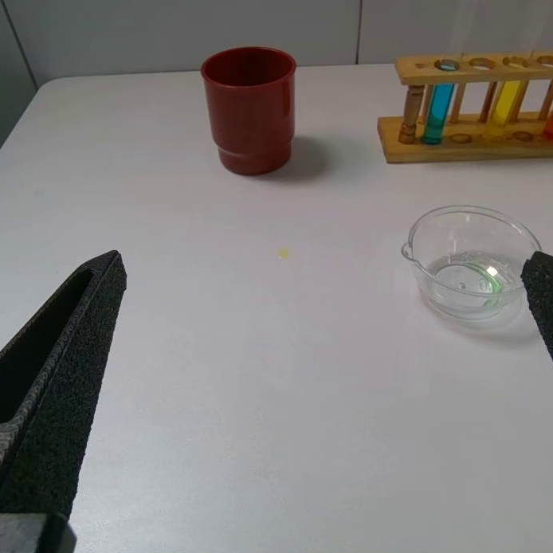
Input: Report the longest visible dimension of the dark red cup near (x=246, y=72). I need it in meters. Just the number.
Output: 0.114
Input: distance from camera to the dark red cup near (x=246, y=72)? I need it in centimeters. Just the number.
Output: 47.6
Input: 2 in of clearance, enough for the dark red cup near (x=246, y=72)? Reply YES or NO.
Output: NO
